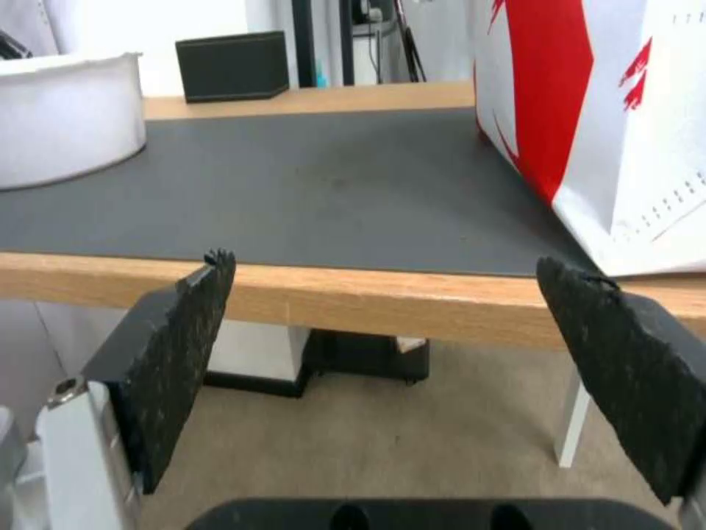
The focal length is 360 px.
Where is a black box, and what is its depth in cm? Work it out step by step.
Position in the image: (236, 67)
Edges: (181, 73), (286, 63)
Size in pixels = √((286 − 181)² + (73 − 63)²) = 105 px
True size ≈ 22.6 cm
Depth = focal length × true size ÷ size in pixels = 360 × 22.6 ÷ 105 = 77.5 cm
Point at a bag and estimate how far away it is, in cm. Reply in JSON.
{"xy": [592, 85], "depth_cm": 18.4}
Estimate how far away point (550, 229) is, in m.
0.25
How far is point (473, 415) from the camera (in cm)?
118.3
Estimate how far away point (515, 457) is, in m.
1.07
